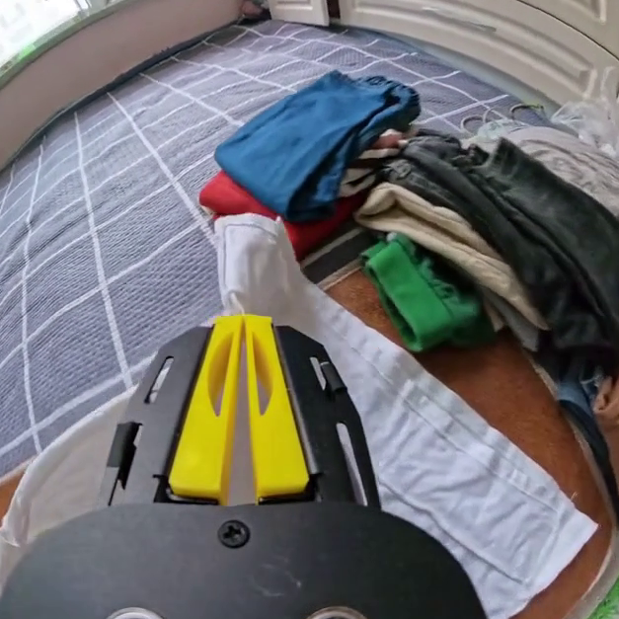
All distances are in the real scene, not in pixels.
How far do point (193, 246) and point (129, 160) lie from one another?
0.344 meters

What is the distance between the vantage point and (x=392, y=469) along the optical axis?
0.690 ft

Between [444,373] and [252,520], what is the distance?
0.245m

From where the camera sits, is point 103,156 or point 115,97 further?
point 115,97

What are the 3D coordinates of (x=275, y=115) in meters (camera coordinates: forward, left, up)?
(0.323, 0.034, 0.263)

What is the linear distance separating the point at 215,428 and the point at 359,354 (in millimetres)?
191

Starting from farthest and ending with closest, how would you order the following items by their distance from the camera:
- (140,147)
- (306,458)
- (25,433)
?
(140,147)
(25,433)
(306,458)

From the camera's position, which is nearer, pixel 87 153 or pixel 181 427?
pixel 181 427

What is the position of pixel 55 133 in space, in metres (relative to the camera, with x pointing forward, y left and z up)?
(0.634, 0.918, 0.706)

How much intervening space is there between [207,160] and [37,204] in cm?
48.4

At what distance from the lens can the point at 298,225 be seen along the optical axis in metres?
0.291

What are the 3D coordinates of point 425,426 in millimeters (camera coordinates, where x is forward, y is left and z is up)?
(224, -106, -100)

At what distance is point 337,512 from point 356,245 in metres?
0.290

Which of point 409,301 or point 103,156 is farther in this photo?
point 103,156

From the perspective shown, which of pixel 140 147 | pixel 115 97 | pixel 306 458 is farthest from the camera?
pixel 115 97

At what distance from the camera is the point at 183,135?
1.533 feet

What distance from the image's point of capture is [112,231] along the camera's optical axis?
1.193 feet

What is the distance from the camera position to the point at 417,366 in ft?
0.799

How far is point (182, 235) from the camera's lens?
0.341m

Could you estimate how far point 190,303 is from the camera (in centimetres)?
29.3

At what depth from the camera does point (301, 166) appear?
27.5 cm

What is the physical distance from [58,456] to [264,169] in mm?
415

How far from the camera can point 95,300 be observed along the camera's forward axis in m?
0.303
